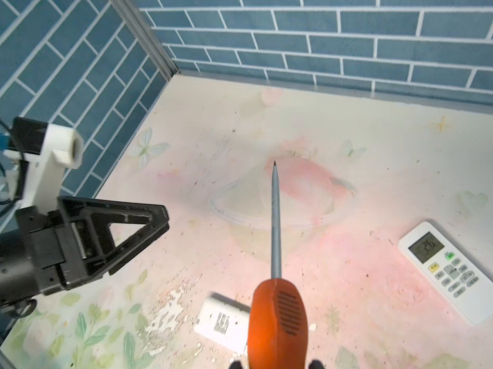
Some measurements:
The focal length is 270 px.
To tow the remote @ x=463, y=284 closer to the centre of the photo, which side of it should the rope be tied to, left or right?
Left
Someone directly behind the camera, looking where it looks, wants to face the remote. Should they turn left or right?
Right
